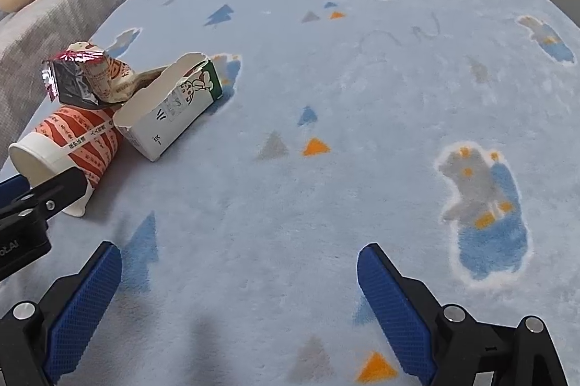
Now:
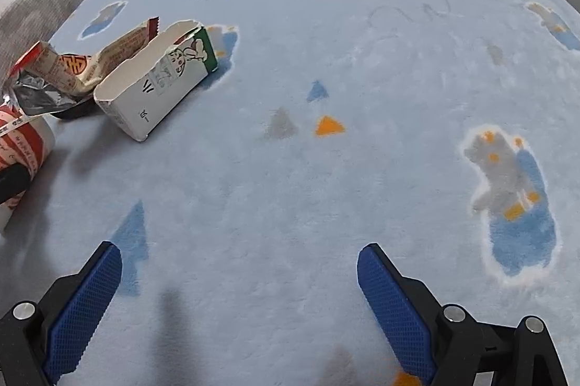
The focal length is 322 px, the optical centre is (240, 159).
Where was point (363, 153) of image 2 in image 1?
[344, 170]
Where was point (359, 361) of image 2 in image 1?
[330, 349]
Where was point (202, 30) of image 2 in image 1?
[209, 63]
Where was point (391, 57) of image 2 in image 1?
[376, 81]
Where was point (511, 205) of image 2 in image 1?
[481, 214]
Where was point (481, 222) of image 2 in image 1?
[450, 231]
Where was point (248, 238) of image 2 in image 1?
[241, 243]
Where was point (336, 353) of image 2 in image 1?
[311, 341]
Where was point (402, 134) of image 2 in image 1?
[380, 152]
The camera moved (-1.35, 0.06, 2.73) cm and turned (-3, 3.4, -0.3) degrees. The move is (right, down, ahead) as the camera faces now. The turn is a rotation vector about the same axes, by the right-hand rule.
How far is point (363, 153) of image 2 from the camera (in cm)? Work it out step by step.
Match in image 1: (344, 170)
Lens distortion: too large to triangulate
Depth ≈ 15.3 cm
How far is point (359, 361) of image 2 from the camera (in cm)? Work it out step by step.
Match in image 1: (330, 349)
Lens distortion: too large to triangulate
Depth ≈ 9.8 cm
